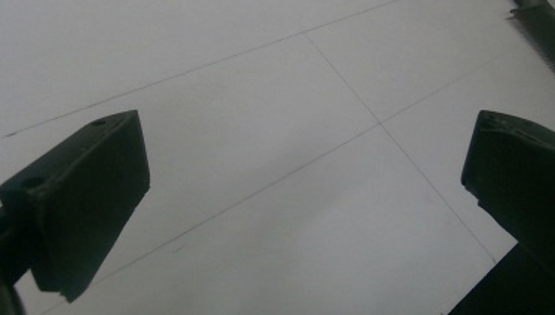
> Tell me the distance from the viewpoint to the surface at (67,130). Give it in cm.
roughly 17.7 centimetres
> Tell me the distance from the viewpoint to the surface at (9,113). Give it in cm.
roughly 17.6 centimetres
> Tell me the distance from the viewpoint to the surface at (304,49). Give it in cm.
roughly 23.7 centimetres
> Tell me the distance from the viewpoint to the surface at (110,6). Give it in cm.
roughly 22.3 centimetres
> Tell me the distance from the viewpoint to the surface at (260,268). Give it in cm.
roughly 16.2 centimetres
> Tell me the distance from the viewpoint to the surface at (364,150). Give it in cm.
roughly 20.5 centimetres
